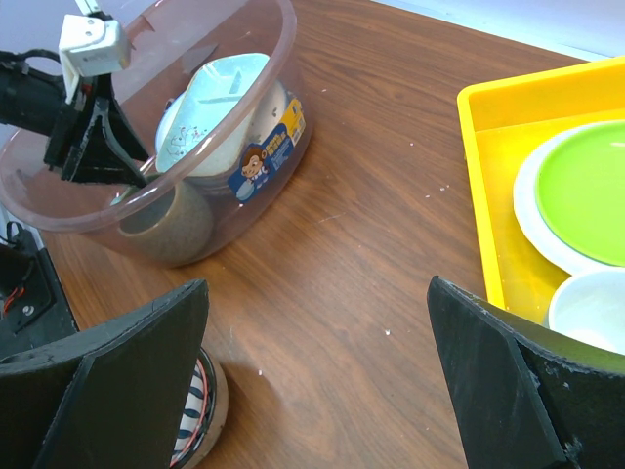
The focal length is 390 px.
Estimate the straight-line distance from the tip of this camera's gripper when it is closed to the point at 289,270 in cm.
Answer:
30.9

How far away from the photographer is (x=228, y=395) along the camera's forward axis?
36.7 cm

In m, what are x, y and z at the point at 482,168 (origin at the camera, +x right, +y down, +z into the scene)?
(0.186, -0.082, 0.437)

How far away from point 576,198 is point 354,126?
0.29 meters

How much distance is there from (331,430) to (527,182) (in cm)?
30.3

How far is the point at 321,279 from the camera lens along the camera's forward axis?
17.19 inches

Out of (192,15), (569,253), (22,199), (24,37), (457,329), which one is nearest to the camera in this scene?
(457,329)

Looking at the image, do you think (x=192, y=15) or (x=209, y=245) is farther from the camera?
(x=192, y=15)

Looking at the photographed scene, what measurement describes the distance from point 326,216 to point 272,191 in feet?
0.26

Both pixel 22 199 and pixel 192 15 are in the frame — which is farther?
pixel 192 15

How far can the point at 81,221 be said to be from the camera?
0.36 m

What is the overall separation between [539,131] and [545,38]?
17.2 cm

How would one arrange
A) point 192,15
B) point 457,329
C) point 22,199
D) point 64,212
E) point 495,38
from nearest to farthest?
point 457,329
point 22,199
point 64,212
point 495,38
point 192,15

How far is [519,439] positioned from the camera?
8.2 cm

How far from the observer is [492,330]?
9.4 centimetres

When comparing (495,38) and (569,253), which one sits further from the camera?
(495,38)

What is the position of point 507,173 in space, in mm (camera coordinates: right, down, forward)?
(208, -75, 425)

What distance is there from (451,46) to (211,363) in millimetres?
536

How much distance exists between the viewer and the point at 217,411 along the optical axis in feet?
1.12

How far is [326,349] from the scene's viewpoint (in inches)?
15.56

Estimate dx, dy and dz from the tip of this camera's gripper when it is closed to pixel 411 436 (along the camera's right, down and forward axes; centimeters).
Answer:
(8.1, 15.3, 18.3)

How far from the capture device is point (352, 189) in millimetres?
487

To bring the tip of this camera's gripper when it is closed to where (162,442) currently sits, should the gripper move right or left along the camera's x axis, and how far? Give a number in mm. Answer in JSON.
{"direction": "left", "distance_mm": 43}

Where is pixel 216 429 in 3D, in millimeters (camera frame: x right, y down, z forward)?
(-93, 169, 342)

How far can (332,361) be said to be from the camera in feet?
1.27

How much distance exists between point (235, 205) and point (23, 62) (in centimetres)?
23.3

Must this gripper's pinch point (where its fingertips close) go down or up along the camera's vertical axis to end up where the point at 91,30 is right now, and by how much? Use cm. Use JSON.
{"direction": "up", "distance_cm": 18.5}
